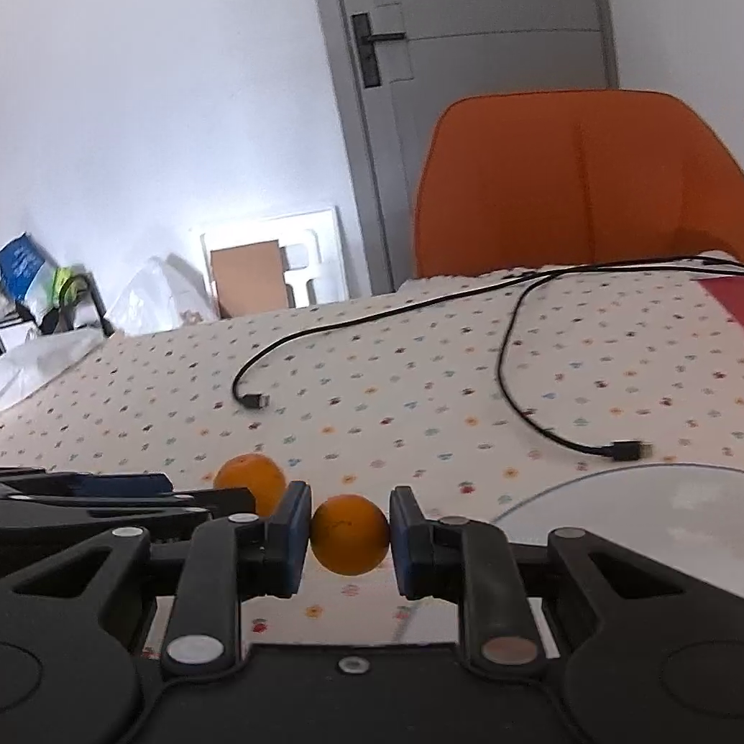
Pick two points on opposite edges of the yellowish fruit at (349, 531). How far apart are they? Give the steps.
True span ≈ 2.0 cm
Endpoints: (349, 494), (349, 575)
Span in the image = 575 - 494 = 81 px
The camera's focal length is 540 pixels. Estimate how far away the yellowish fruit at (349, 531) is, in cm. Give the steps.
Distance from the camera = focal length · true span / span in the image = 540 · 2.0 / 81 = 13.3 cm
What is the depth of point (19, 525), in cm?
12.4
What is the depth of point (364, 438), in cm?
32.2
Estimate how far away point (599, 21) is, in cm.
126.8
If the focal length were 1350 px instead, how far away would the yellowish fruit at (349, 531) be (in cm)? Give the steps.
Distance from the camera = focal length · true span / span in the image = 1350 · 2.0 / 81 = 33.3 cm
